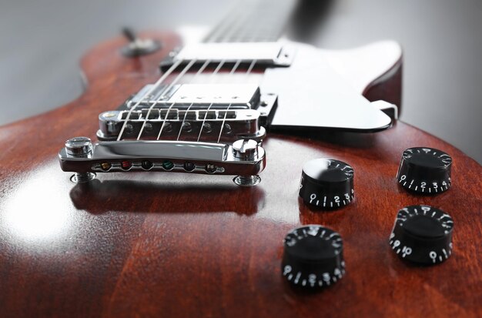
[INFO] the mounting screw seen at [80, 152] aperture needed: 1cm
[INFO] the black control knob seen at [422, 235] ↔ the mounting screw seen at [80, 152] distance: 18cm
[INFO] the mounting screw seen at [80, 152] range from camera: 45cm
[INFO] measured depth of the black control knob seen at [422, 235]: 38cm
